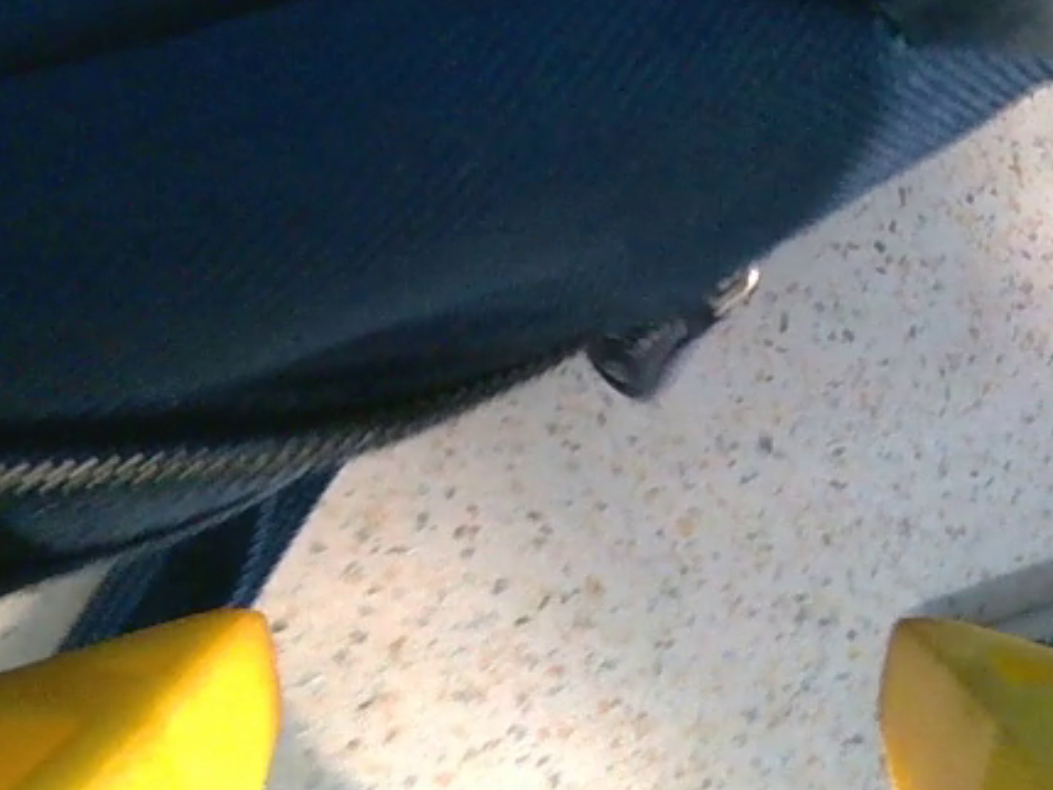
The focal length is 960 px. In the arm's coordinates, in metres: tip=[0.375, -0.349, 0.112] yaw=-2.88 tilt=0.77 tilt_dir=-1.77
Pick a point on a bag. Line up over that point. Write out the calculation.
Bag: pixel (256, 96)
Where the gripper would land: (381, 590)
Offset right in the image: about -0.035 m
Offset up in the image: about 0.040 m
Image right, in the arm's axes = (cos(yaw), sin(yaw)) = (cos(-2.88), sin(-2.88)) = (-0.966, -0.259)
Image up, in the arm's axes = (-sin(yaw), cos(yaw)) = (0.259, -0.966)
Move = offset right * image right + offset up * image up = -0.035 * (-0.966, -0.259) + 0.040 * (0.259, -0.966) = (0.044, -0.030) m
New position = tip + move = (0.375, -0.349) + (0.044, -0.030) = (0.419, -0.379) m
Length of the move = sqrt(0.044^2 + (-0.030)^2) = 0.053 m
Lined up already (within 0.02 m)? 0.053 >= 0.02, so no
